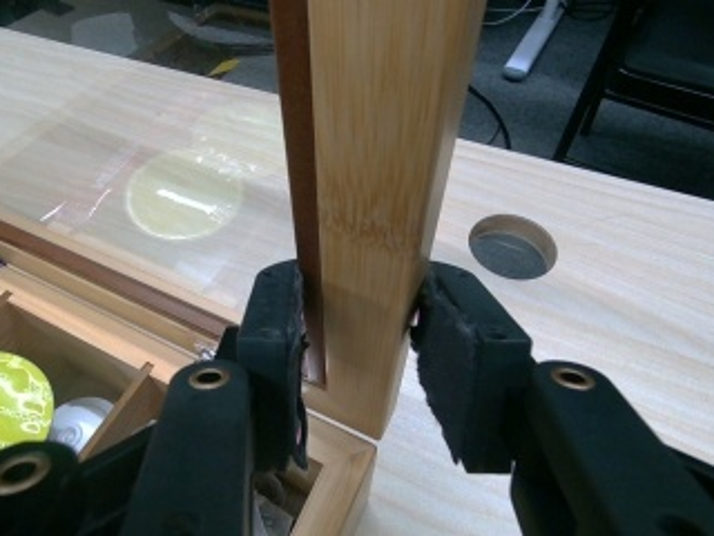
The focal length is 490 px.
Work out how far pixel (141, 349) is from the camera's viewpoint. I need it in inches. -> Estimated at 6.4 inches.
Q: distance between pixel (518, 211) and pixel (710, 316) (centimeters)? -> That's roughly 11.2 centimeters.
